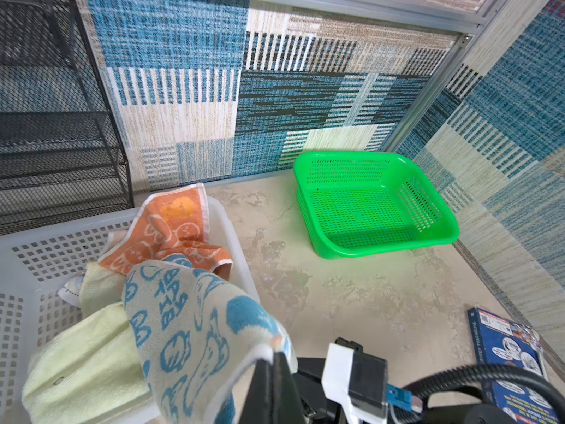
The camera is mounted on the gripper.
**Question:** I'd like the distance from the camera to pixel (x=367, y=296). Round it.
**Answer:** Around 53 centimetres.

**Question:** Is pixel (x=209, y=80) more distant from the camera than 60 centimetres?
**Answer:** No.

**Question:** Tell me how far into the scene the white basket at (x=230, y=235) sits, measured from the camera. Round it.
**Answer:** 40 centimetres.

